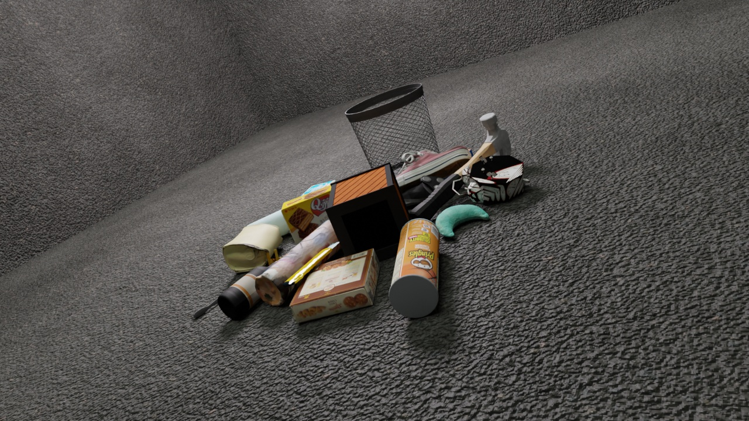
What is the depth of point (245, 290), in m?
1.077
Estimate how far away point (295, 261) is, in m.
1.067
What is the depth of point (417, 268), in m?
0.866
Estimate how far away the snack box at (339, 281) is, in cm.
98.1
